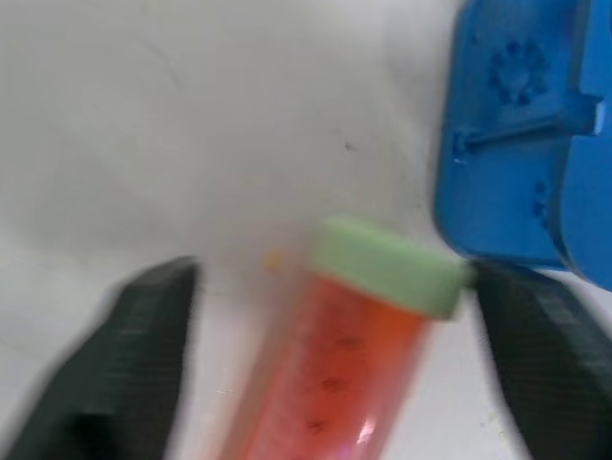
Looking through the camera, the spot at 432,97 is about 12 centimetres away.
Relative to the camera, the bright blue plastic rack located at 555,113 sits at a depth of 9 centimetres.
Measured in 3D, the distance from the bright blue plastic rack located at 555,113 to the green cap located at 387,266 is 4 centimetres.
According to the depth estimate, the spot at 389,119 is 12 centimetres from the camera.
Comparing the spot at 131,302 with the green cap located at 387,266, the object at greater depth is the green cap located at 387,266.
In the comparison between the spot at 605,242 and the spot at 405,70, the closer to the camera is the spot at 605,242.
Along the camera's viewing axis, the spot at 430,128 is 12 centimetres out.
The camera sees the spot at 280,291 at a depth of 12 centimetres.
